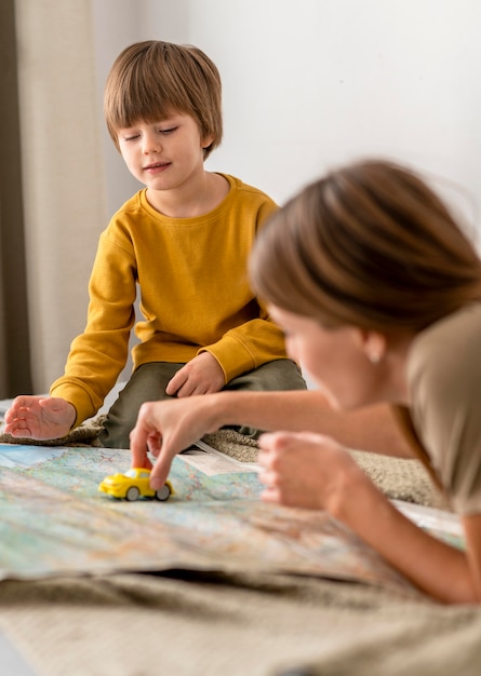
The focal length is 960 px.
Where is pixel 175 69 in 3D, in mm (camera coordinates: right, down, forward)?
(-118, -491, 1749)

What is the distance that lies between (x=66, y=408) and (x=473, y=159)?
3.25 feet

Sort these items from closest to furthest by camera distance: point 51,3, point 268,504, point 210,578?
point 210,578, point 268,504, point 51,3

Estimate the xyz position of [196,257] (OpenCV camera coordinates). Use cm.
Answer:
(-8, -15, 183)

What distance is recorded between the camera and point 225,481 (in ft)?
4.60

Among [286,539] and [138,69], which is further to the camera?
[138,69]

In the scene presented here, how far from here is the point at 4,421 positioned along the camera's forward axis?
180 centimetres

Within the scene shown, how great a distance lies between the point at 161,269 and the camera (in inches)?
72.6

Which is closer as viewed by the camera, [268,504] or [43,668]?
[43,668]

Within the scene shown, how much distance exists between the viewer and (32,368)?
2.57 m

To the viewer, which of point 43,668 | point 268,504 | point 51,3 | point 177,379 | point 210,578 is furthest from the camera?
point 51,3

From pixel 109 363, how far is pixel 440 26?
99cm

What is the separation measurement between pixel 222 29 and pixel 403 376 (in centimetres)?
192

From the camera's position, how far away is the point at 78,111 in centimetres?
255

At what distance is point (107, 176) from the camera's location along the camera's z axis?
283 centimetres

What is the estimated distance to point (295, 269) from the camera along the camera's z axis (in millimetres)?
836

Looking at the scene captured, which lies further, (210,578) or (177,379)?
(177,379)

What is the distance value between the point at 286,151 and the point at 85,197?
56 centimetres

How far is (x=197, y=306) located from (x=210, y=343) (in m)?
0.08

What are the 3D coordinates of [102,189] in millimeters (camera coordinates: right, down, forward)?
(-377, -404, 2605)

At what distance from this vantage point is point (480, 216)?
1.97 metres

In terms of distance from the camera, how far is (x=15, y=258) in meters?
2.59

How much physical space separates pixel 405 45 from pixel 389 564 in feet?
4.80
